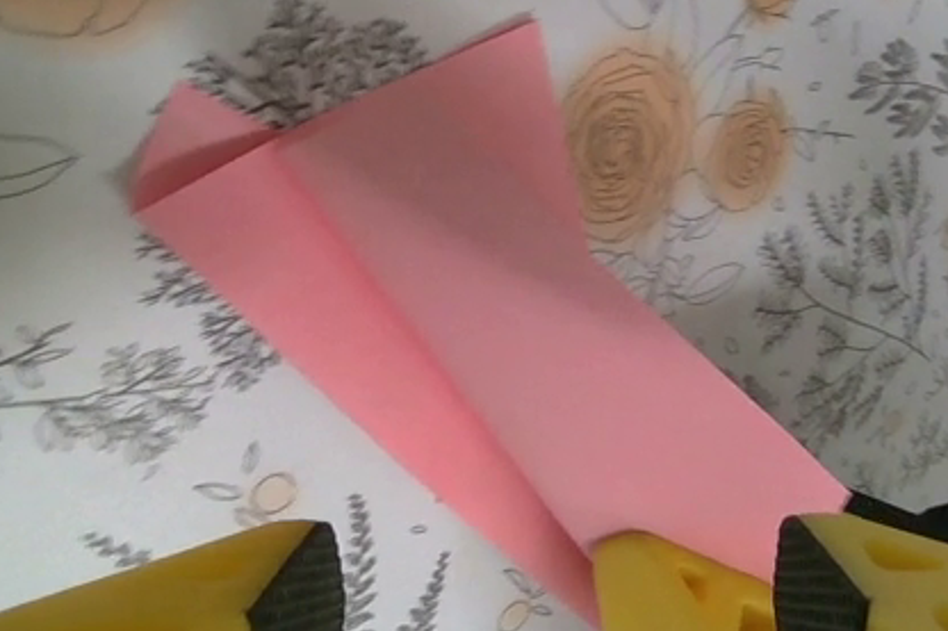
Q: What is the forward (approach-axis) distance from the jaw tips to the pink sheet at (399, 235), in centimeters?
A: 5.7 cm.
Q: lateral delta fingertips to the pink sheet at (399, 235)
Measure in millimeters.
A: Left 24 mm.
